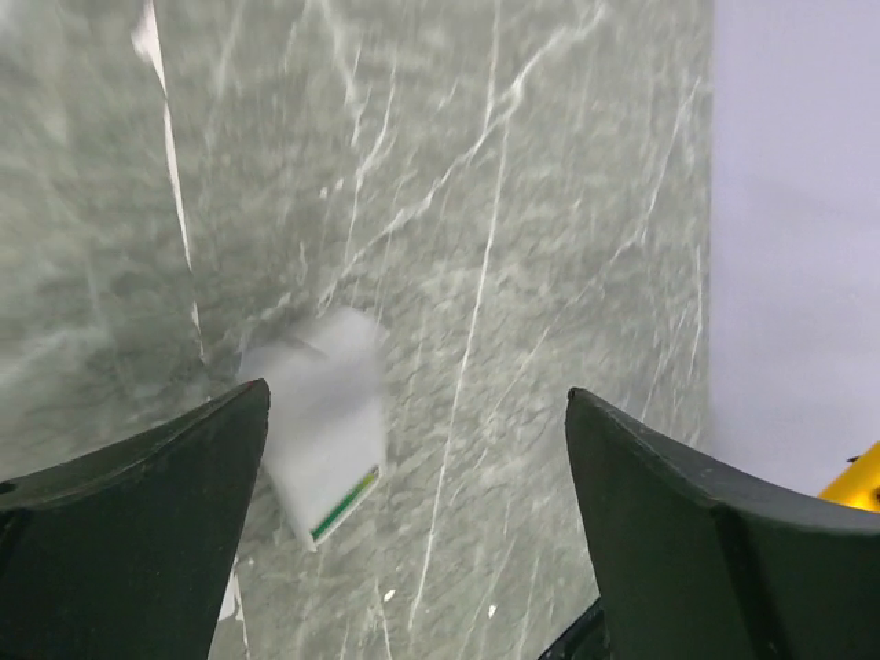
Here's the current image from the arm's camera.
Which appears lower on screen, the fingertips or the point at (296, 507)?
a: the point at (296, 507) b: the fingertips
a
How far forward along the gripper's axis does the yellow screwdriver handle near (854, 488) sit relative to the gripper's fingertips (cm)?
0.6 centimeters
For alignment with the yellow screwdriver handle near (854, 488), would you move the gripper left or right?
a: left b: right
b
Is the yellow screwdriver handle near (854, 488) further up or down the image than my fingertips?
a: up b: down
b
